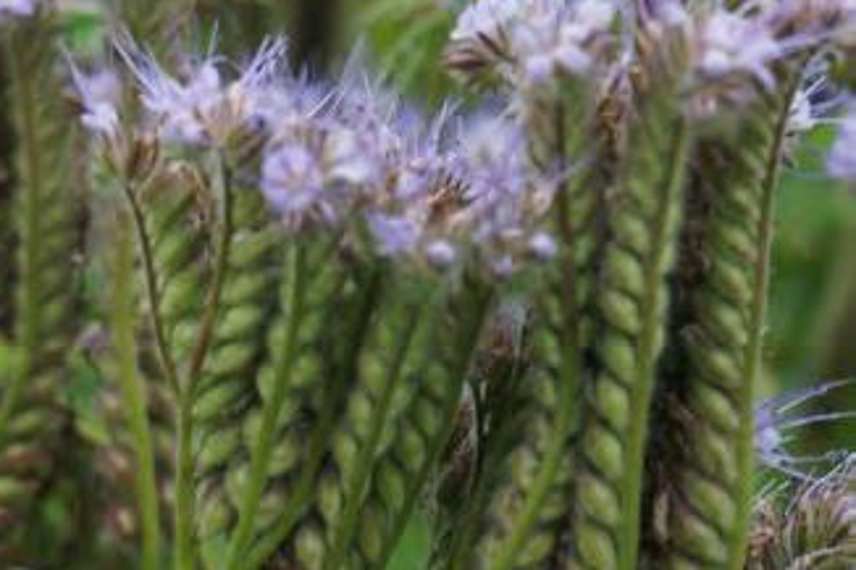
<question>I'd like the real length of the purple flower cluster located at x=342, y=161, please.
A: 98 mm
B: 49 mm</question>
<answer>B</answer>
